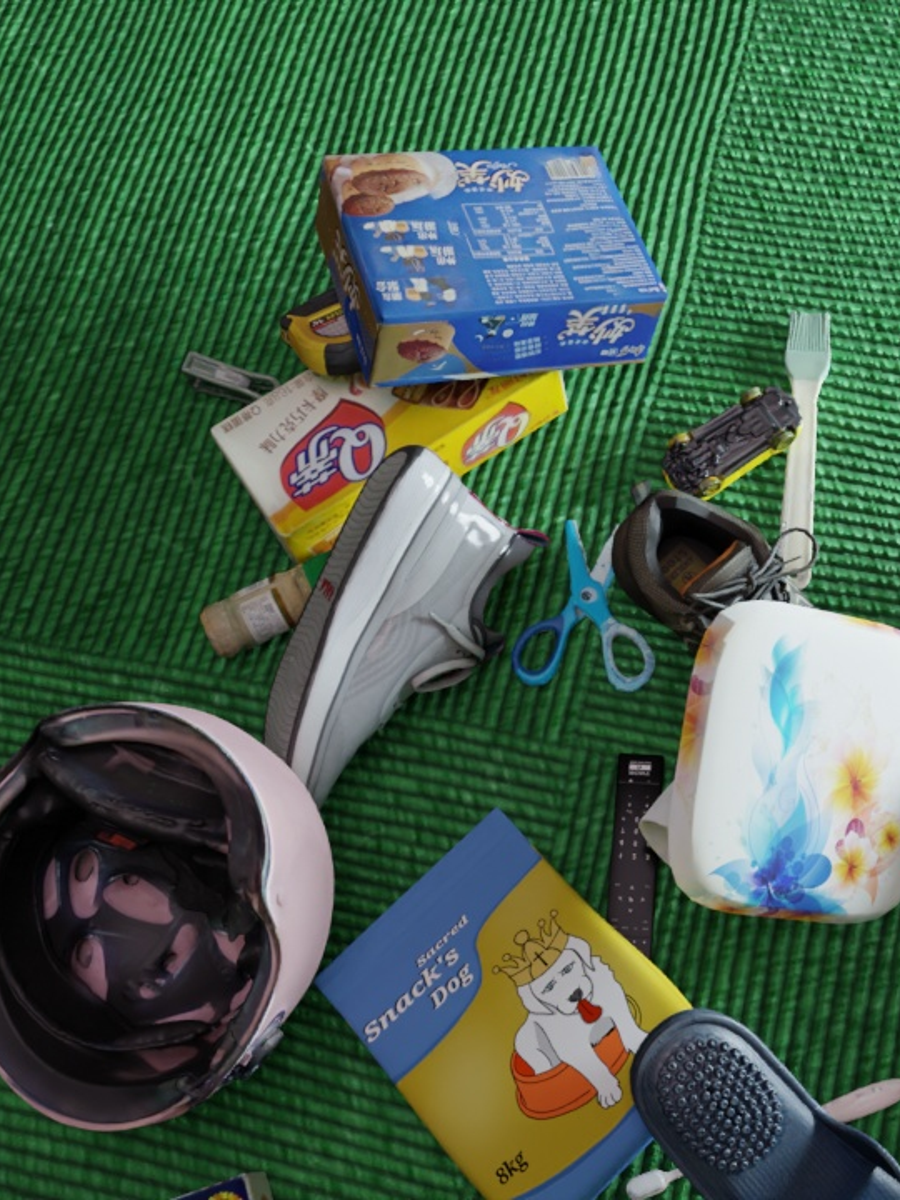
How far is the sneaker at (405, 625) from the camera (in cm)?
101.5
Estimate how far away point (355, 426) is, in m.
1.060
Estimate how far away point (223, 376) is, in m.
1.117
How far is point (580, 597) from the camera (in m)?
1.044
